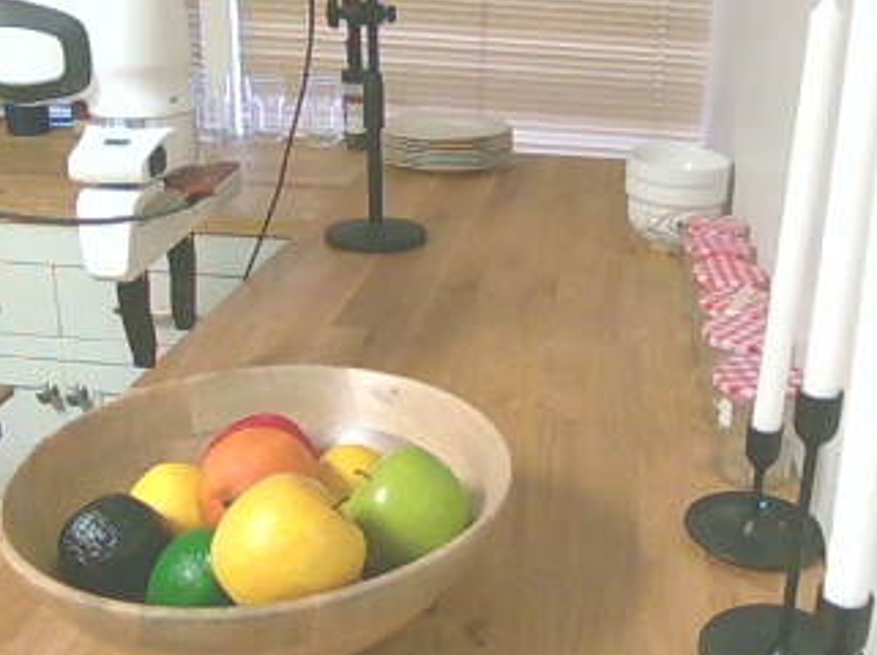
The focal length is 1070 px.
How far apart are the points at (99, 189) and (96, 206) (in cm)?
1.5
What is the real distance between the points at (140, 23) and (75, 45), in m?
0.054
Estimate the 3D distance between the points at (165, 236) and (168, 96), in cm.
12.4
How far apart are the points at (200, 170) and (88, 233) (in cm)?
17.3
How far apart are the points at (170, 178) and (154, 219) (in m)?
0.039
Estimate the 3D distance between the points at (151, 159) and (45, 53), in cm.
11.5
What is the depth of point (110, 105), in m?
0.880
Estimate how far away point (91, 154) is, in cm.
86.1
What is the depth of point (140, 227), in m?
0.888
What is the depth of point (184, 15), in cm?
89.1
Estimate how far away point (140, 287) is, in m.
0.910
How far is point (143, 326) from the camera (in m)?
0.930
